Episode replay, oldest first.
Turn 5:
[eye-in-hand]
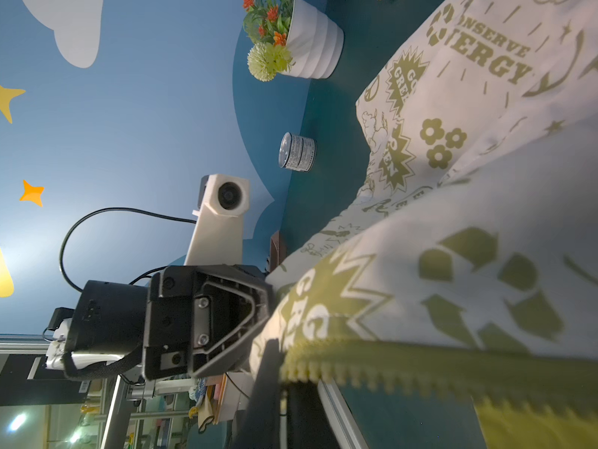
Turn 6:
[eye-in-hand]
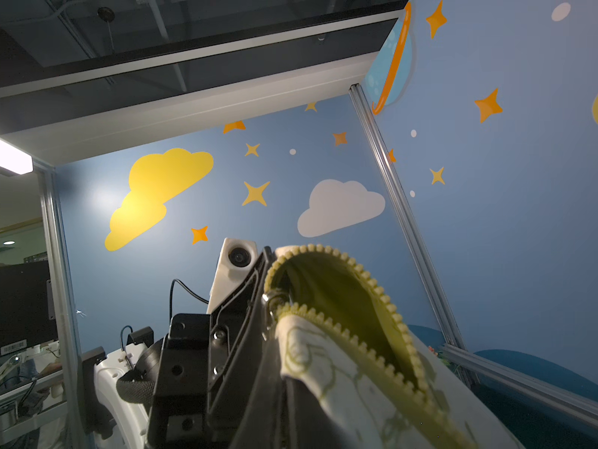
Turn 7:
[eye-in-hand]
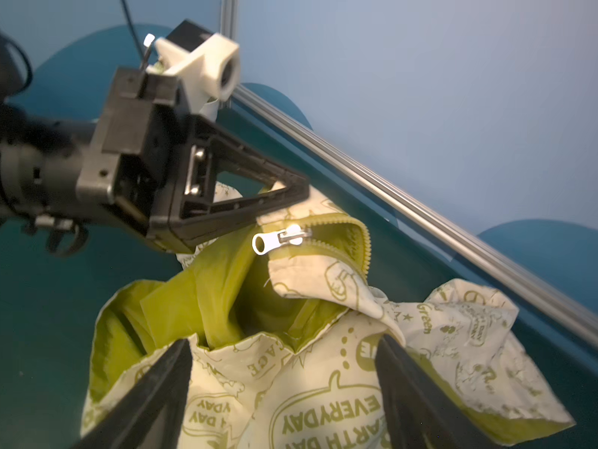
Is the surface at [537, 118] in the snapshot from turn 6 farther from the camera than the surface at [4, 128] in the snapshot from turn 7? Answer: yes
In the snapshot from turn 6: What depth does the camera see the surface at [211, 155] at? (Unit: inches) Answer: 31.4 in
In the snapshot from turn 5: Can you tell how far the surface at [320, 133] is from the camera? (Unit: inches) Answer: 21.6 in
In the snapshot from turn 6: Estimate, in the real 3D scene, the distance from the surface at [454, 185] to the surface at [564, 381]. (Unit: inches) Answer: 17.0 in
